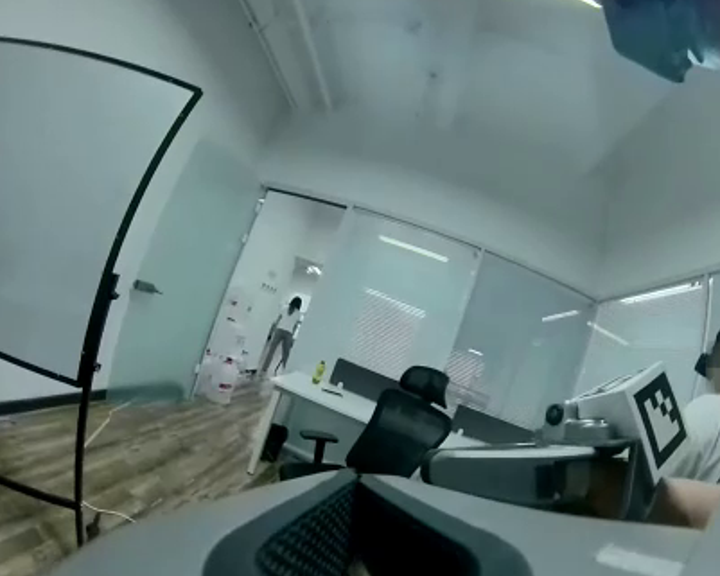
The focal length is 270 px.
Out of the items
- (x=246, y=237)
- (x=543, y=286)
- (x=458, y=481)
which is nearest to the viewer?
(x=458, y=481)

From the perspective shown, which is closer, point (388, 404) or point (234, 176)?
point (388, 404)

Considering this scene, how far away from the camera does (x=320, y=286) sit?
2518 millimetres

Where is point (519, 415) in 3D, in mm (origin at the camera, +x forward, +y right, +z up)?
(2061, 1468, -1102)

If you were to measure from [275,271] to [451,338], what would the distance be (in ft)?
6.69

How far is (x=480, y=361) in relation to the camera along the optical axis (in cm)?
221.5

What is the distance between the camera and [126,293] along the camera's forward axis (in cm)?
175.8

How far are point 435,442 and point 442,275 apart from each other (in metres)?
1.55

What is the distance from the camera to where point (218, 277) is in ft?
8.48

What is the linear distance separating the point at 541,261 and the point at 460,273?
0.84 metres

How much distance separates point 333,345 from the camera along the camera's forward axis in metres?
2.37

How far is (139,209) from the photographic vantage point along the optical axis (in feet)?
5.68

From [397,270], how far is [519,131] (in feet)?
6.48

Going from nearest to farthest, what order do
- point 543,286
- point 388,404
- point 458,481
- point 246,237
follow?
point 458,481 < point 388,404 < point 543,286 < point 246,237

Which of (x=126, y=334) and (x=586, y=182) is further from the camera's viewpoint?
(x=586, y=182)

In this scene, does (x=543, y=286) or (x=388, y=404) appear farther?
(x=543, y=286)

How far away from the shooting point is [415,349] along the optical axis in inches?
90.20

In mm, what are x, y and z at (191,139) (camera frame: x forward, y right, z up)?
(1992, -1383, 1307)

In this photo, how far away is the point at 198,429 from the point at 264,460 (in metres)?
0.66

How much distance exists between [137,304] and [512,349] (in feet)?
10.65

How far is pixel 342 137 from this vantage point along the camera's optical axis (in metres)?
2.90

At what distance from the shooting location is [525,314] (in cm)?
227.9

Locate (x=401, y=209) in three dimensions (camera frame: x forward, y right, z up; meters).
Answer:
(2.636, 0.397, 0.773)
